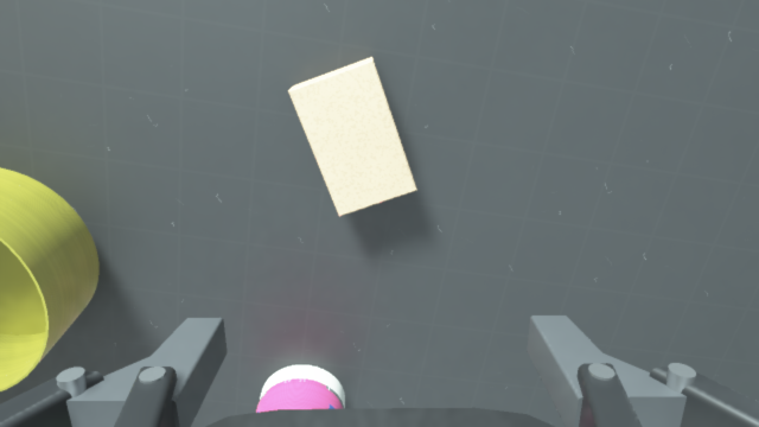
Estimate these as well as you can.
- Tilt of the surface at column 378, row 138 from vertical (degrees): 90
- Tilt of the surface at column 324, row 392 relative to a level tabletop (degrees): 90
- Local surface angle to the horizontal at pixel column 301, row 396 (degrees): 90
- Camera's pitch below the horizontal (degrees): 69
